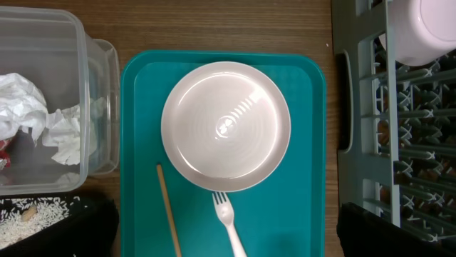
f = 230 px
<question>Distance the end effector must still advance to draw even with the fork? Tell me briefly.</question>
<answer>Around 192 millimeters to go.</answer>
<question>How far is the thin wooden stick beyond where the jaws currently end, along the gripper axis? Tell me briefly.</question>
<answer>211 millimeters.</answer>
<question>Before grasping the thin wooden stick, does the gripper need to go left?</question>
<answer>Yes.</answer>
<question>Which way, and how far, should the hand shift sideways to be centered on the fork? Tell me briefly.</question>
<answer>Close to 9 millimeters left.</answer>
